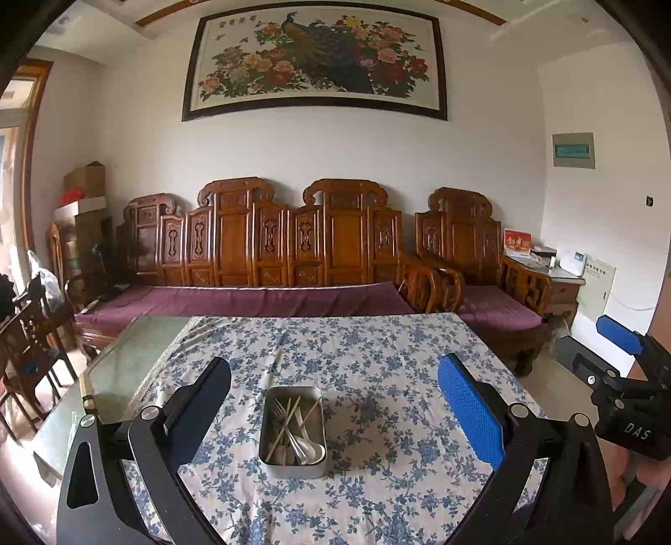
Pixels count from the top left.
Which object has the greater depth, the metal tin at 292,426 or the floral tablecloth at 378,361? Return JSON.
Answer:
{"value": "floral tablecloth"}
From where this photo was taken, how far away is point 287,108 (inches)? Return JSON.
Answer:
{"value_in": 51.8}
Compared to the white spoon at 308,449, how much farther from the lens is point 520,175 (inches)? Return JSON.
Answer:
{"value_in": 43.1}
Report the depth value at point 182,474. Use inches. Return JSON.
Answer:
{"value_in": 12.8}
